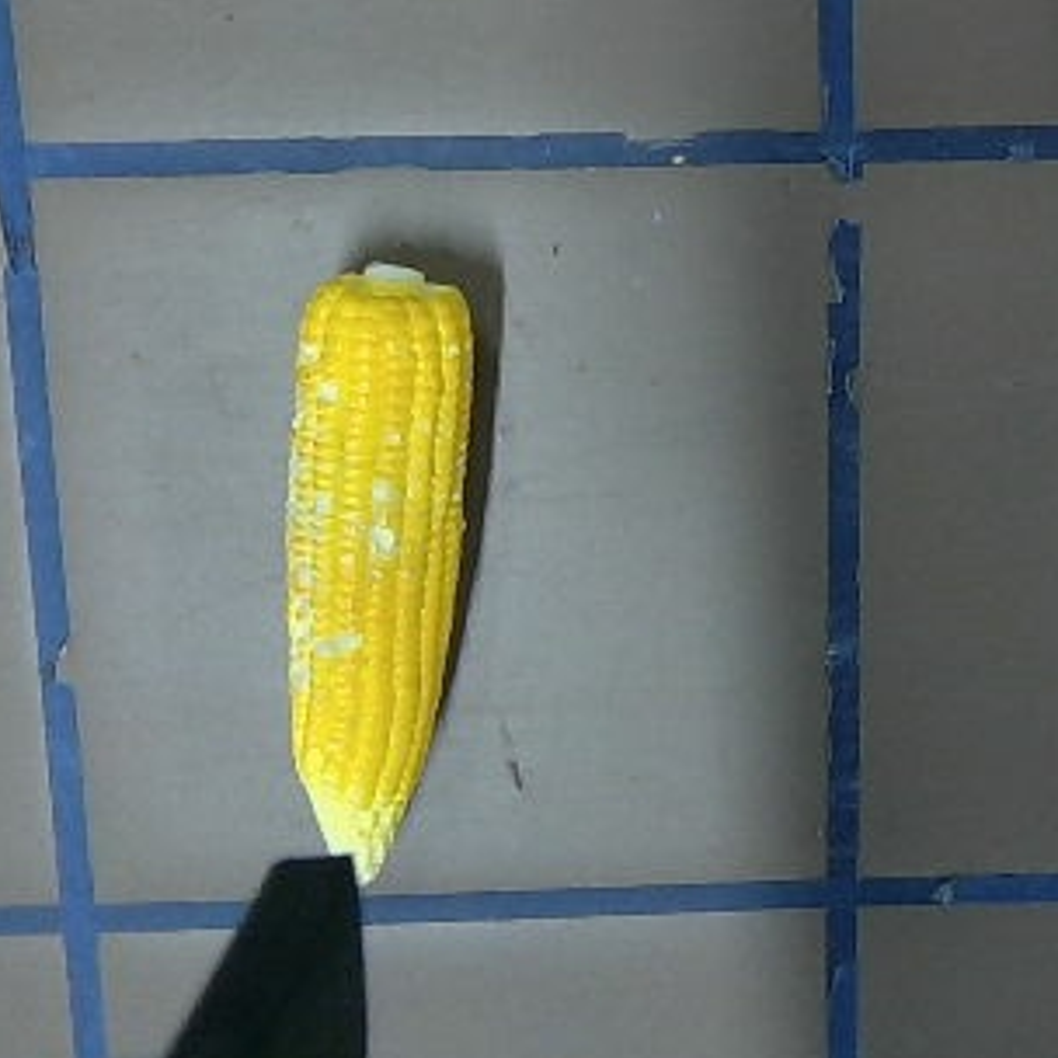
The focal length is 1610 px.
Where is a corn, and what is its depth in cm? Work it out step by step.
Location: (384, 339)
Opposite edges: (287, 566), (457, 577)
Apparent size = √((457 - 287)² + (577 - 566)²) = 170 px
Real size ≈ 4.7 cm
Depth = focal length · real size / apparent size = 1610 · 4.7 / 170 = 44.5 cm
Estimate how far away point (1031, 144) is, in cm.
47.1
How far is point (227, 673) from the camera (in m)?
0.494
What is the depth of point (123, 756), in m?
0.498
